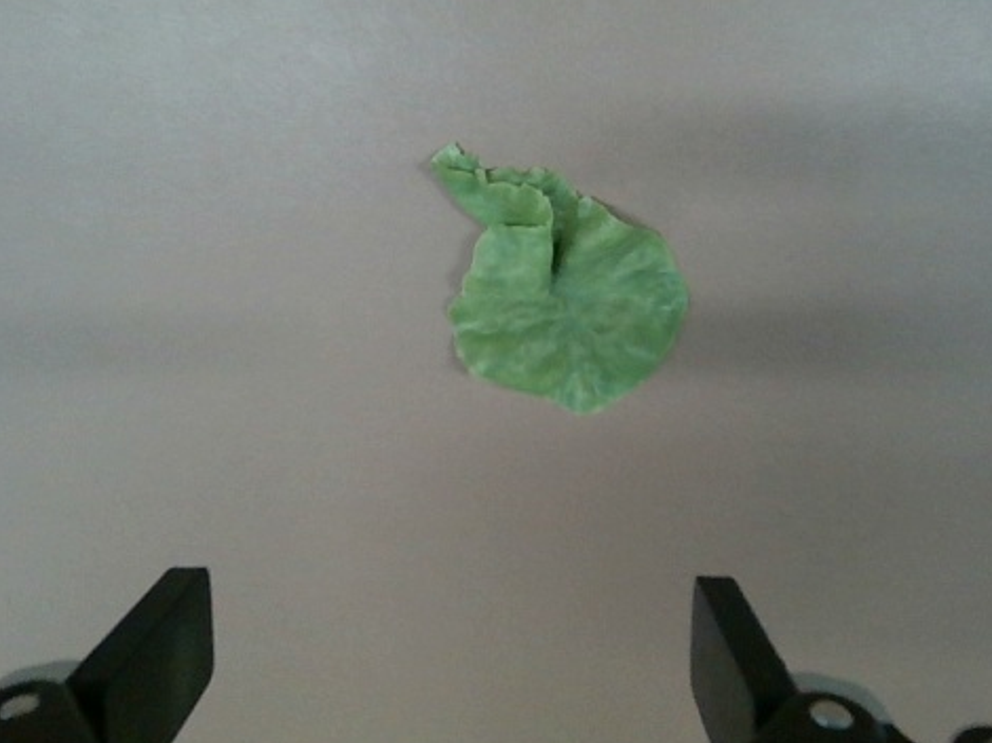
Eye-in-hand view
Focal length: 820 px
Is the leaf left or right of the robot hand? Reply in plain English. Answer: The answer is right.
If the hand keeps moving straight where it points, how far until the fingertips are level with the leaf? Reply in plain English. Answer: 248 millimetres along the approach axis.
